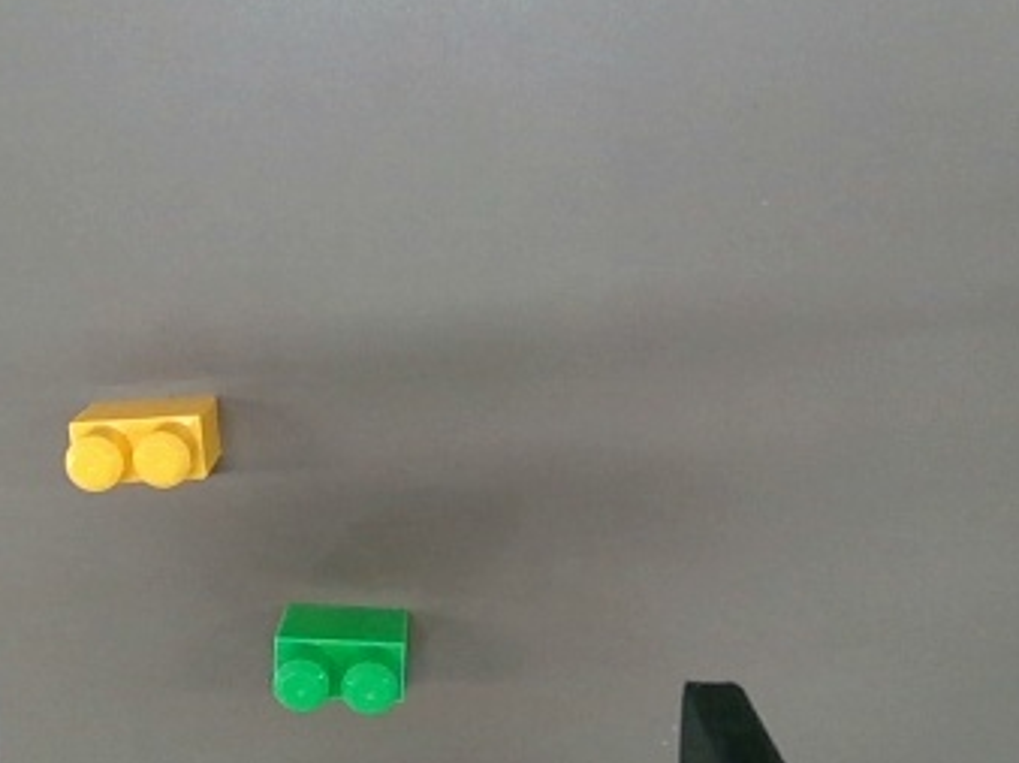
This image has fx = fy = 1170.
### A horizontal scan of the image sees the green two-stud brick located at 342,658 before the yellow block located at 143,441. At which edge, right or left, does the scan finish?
left

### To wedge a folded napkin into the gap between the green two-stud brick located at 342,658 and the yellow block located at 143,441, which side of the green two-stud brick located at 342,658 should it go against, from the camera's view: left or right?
left

